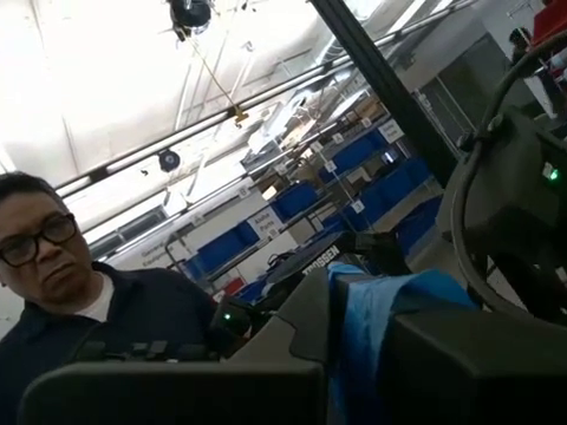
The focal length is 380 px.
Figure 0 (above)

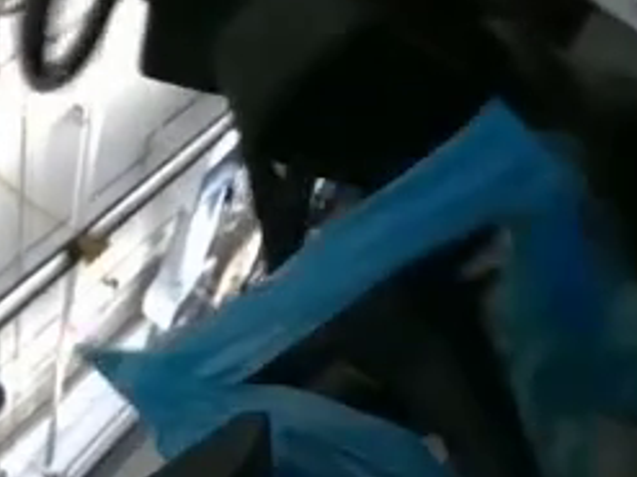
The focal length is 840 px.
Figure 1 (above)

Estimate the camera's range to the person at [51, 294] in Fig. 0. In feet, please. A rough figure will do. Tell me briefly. It's roughly 2 ft from the lens.
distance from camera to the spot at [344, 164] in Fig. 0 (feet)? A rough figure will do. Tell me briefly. 13 ft from the camera.
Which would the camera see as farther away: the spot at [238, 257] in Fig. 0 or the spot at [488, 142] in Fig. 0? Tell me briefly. The spot at [238, 257] in Fig. 0 sits farther back.
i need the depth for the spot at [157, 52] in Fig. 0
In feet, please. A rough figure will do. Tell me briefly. About 11 ft.
